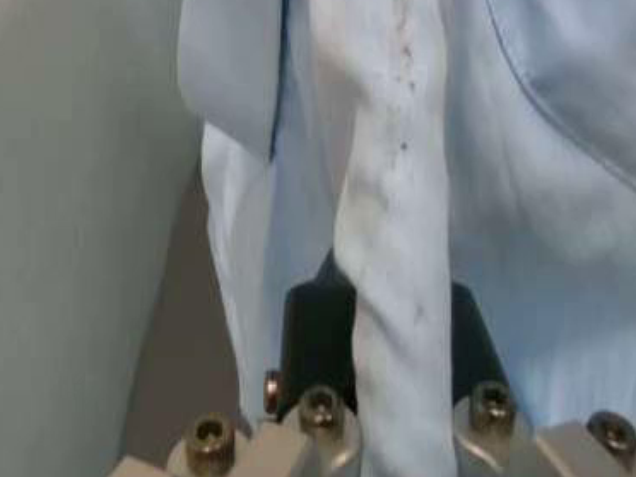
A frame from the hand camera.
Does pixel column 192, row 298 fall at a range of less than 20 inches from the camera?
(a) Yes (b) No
(b) No
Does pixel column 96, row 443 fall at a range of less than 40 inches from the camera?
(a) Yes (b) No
(a) Yes
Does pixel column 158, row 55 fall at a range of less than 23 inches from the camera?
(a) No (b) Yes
(a) No
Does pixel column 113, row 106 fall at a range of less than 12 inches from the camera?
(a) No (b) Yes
(a) No
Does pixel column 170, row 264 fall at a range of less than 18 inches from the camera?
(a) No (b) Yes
(a) No
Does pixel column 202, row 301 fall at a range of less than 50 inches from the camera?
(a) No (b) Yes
(b) Yes
